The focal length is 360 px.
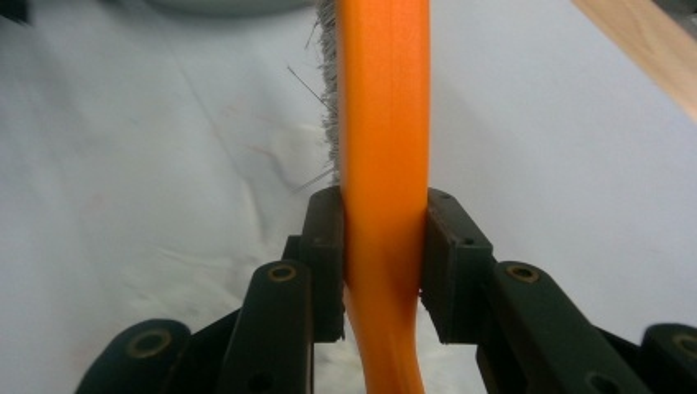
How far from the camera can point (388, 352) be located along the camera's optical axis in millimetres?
95

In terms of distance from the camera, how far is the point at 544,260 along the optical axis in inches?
8.42

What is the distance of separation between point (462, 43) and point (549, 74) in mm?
68

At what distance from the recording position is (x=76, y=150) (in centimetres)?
21.8

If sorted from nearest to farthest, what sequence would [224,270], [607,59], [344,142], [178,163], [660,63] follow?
1. [344,142]
2. [224,270]
3. [178,163]
4. [607,59]
5. [660,63]

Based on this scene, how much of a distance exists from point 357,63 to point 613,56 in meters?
0.288

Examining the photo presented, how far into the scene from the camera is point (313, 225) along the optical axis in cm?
8.4

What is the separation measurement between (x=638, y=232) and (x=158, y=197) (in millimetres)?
299

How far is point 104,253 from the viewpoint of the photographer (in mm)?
198

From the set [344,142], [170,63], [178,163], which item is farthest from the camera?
[170,63]

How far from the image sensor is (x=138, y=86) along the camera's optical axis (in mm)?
235

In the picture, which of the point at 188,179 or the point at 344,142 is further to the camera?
the point at 188,179

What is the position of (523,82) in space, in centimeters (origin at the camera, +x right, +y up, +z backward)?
(12.7, 8.3, -25.8)

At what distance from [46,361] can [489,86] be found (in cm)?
31.0

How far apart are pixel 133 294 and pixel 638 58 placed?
1.348 feet

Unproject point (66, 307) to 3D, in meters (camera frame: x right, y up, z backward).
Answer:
(-0.149, -0.059, -0.188)

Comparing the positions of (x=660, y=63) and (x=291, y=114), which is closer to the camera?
(x=291, y=114)

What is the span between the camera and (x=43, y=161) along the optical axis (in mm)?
214

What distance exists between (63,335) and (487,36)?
330 millimetres

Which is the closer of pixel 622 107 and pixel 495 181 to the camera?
pixel 495 181

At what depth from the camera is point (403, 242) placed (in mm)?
91

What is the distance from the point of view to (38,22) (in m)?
0.245

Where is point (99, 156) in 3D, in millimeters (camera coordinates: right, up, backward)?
(-152, 24, -217)
